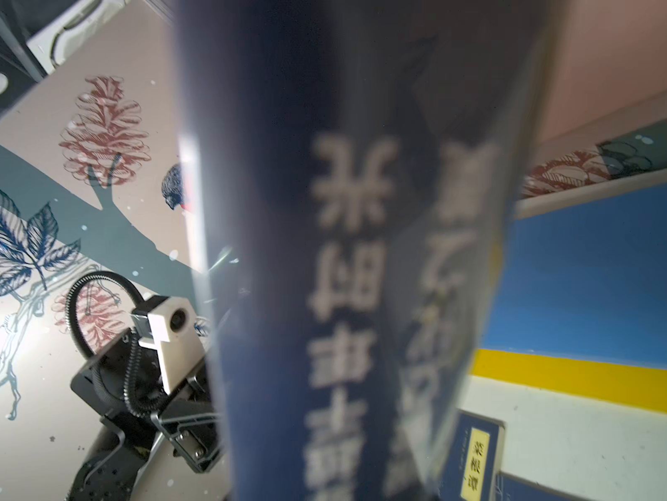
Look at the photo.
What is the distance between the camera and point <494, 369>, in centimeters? About 49.6 cm.
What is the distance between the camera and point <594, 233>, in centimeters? About 35.7 cm.
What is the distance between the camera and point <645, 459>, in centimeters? About 32.9 cm.
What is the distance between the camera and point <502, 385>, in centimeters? About 48.2 cm.
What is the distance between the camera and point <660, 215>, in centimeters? About 31.3 cm.
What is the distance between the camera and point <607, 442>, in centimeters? About 35.8 cm.
